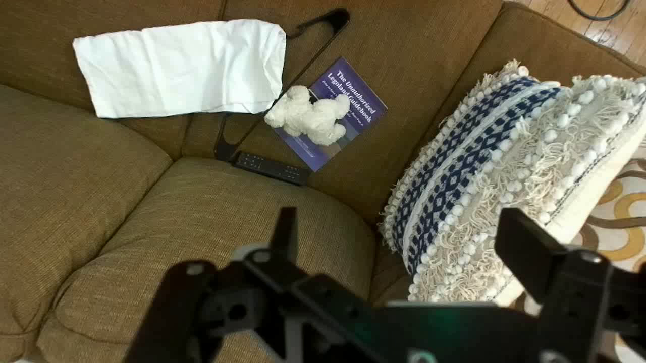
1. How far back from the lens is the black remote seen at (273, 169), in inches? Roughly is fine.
Around 36 inches
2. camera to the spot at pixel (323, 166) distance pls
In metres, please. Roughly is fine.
Around 0.91 metres
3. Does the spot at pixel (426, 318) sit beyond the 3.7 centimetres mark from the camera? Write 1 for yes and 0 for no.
1
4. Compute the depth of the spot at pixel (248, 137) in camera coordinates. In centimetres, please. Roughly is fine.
Around 91 centimetres
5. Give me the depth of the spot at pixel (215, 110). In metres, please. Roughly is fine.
Around 0.88 metres
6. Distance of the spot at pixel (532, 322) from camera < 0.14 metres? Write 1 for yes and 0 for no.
1
